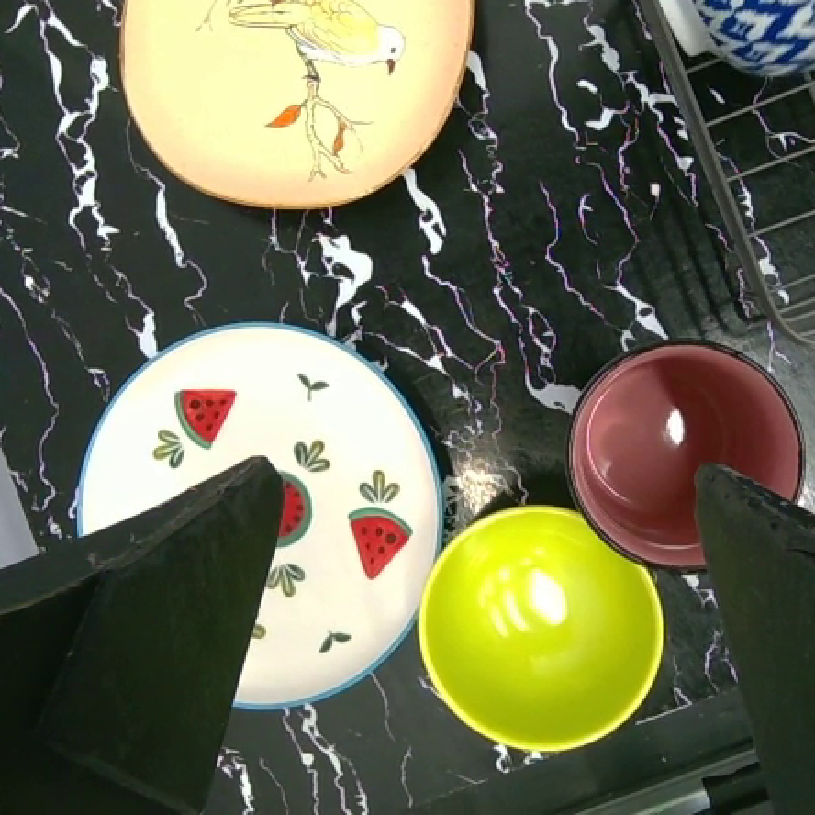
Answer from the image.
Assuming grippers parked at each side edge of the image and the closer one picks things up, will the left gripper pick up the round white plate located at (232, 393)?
Yes.

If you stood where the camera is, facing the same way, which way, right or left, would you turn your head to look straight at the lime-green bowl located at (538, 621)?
Right.

